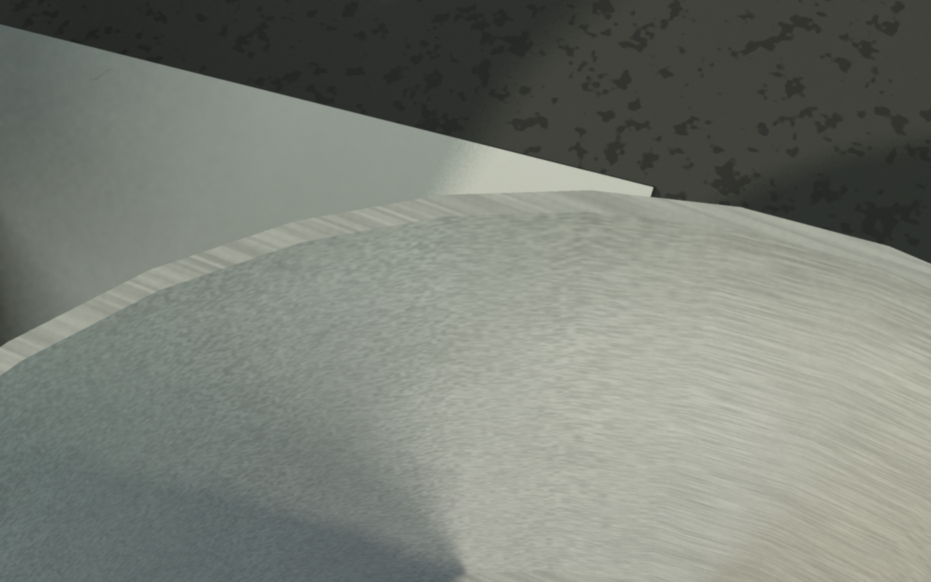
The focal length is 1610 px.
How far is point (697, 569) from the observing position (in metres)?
0.268

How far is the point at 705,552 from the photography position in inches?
10.30

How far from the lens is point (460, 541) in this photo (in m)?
0.269

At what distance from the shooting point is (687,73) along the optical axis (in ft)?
1.121

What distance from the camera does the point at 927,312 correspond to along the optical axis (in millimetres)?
185

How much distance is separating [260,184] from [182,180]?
0.053 ft

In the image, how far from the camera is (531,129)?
335 mm

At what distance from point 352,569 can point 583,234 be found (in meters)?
0.100

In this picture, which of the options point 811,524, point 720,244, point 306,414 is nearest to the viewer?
point 720,244

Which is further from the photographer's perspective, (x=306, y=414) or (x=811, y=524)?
(x=811, y=524)

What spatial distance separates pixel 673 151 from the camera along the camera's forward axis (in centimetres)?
33.2

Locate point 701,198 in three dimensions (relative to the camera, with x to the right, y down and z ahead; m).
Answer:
(0.048, -0.019, 0.326)

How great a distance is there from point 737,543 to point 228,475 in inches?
3.28

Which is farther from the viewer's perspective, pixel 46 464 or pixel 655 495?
pixel 655 495

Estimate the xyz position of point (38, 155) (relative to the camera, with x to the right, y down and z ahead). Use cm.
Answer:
(-8.8, -2.8, 33.1)

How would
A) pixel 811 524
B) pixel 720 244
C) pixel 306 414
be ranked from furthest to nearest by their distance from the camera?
pixel 811 524 → pixel 306 414 → pixel 720 244

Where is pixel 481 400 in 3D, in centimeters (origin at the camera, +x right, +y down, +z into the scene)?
(0.2, 1.5, 22.6)

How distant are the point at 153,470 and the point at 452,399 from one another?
4.2 centimetres

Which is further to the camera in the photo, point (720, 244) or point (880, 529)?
point (880, 529)

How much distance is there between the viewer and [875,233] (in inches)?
12.65

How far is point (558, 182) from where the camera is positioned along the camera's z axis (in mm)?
327

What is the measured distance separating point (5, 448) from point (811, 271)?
0.315 feet

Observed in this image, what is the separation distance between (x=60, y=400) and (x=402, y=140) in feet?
0.508
